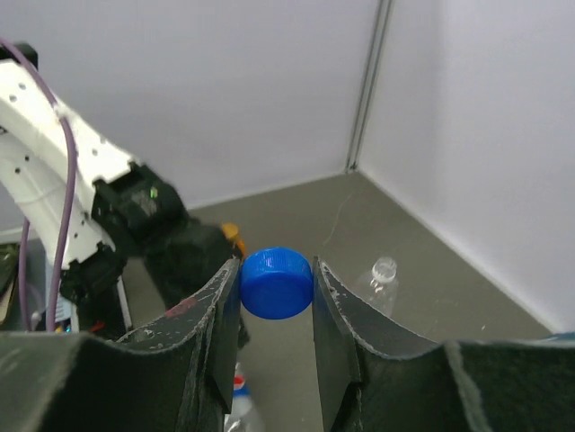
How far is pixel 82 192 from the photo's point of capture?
0.361 meters

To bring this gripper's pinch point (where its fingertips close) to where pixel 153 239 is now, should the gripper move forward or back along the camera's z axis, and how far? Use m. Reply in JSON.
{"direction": "forward", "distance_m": 0.217}

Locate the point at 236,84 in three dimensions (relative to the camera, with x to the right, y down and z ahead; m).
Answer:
(-0.118, -0.315, 0.821)

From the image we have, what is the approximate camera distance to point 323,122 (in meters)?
1.010

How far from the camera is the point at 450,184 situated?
845mm

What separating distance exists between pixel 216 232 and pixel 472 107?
2.163 ft

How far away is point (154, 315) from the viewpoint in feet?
2.064

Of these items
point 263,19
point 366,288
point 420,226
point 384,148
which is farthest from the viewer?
point 384,148

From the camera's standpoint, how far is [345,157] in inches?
44.58

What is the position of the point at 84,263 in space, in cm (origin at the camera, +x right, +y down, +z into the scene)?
(-30.1, 6.5, 51.7)

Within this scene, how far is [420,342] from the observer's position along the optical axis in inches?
2.74

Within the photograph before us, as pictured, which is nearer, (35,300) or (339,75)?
(35,300)

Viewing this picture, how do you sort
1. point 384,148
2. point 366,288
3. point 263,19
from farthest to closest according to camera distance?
point 384,148 → point 263,19 → point 366,288

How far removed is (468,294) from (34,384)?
32.16 inches

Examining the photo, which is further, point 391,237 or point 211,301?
point 391,237

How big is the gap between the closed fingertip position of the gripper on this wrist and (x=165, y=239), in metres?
0.247

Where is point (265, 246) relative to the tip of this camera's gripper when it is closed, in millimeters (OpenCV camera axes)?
(-45, 41, 643)

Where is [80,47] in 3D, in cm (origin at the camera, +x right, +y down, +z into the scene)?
(-38.0, -31.5, 63.8)

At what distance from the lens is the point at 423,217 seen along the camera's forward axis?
92.1 centimetres

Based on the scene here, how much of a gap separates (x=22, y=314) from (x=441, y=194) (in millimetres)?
897

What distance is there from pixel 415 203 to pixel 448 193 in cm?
11.1

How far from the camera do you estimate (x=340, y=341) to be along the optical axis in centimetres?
8.0

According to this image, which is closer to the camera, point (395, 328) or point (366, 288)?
point (395, 328)

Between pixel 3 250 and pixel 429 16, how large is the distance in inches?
40.04

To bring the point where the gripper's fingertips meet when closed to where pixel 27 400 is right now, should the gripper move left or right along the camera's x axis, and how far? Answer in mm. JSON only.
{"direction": "left", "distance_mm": 19}

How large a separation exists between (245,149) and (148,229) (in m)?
0.613

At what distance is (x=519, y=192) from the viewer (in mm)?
702
